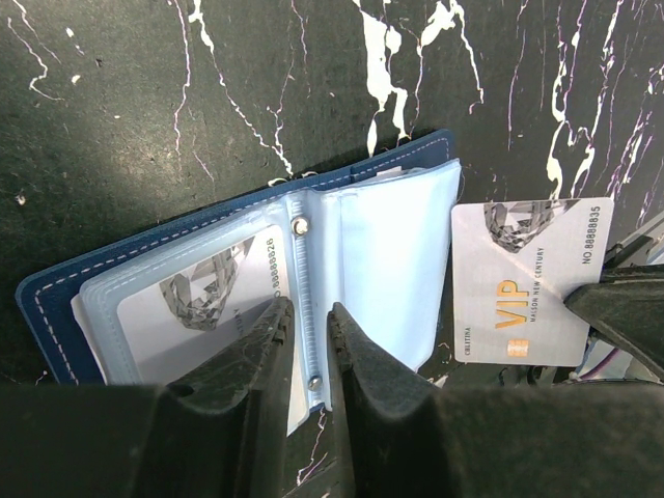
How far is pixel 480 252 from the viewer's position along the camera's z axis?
0.177m

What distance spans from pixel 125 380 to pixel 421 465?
0.097 meters

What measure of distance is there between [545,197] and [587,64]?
75mm

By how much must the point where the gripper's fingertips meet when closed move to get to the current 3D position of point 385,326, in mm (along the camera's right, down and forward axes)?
(29, 11, 26)

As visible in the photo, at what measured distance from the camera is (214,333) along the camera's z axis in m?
0.129

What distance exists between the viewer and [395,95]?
16.2 centimetres

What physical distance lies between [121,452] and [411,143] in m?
0.157

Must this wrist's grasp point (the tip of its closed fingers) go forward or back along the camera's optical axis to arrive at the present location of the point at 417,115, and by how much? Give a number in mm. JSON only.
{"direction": "forward", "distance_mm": 24}

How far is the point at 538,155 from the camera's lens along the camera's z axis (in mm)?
249

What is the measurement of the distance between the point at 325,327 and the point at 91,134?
3.75 inches

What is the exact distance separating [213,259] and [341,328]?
0.040 metres

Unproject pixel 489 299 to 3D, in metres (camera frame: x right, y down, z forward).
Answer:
(0.065, 0.021, 0.188)

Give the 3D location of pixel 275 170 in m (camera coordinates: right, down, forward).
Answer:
(-0.018, -0.024, 0.139)

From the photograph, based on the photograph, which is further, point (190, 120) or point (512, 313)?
point (512, 313)

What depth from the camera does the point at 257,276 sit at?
13.6 cm

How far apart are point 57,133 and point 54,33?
20 millimetres

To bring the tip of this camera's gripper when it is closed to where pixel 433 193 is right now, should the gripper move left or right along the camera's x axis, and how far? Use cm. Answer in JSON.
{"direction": "right", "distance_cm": 4.4}

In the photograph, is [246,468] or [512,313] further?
[512,313]

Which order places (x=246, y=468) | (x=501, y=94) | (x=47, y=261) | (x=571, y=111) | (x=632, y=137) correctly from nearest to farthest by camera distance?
(x=246, y=468), (x=47, y=261), (x=501, y=94), (x=571, y=111), (x=632, y=137)

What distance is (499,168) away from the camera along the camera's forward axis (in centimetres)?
22.7

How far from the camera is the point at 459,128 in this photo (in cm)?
19.3

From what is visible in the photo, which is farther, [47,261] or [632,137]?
[632,137]

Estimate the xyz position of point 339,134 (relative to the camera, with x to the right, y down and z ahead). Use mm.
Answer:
(3, -38, 151)

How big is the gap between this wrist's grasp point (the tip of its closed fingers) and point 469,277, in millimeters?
74

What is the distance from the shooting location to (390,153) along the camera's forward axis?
0.163m

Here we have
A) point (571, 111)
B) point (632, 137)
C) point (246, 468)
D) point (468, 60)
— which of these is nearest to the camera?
point (246, 468)

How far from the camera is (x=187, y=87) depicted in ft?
0.369
